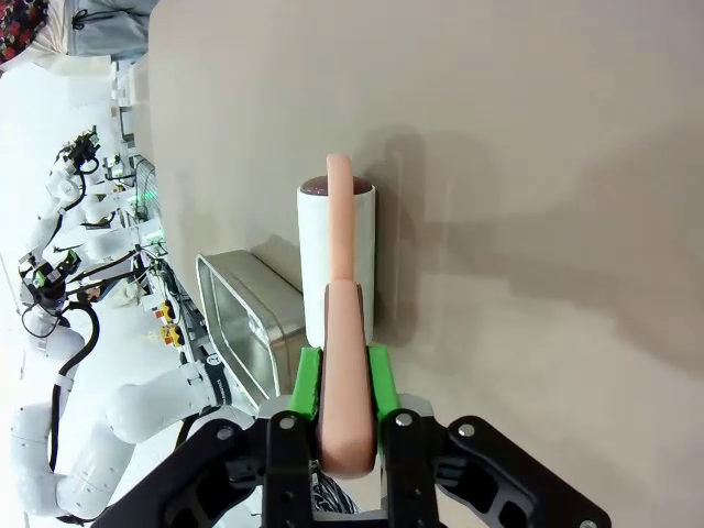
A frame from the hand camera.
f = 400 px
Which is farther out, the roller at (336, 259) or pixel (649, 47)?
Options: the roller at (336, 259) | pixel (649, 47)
the roller at (336, 259)
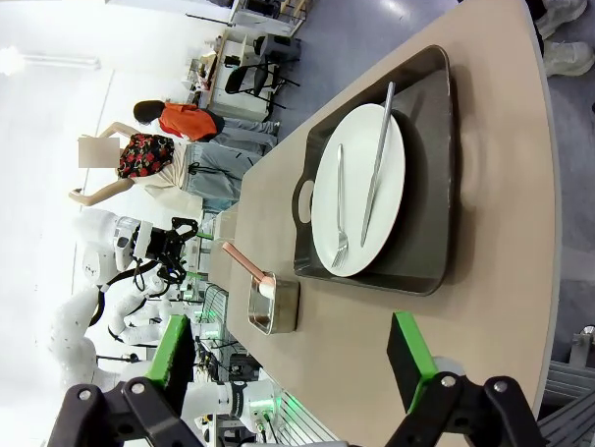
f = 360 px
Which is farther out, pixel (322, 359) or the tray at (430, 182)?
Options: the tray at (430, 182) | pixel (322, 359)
pixel (322, 359)
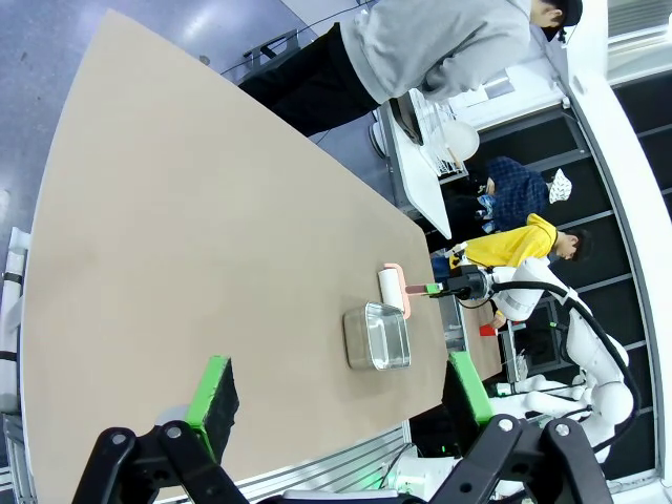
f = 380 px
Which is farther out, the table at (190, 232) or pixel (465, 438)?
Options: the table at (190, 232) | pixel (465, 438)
the table at (190, 232)
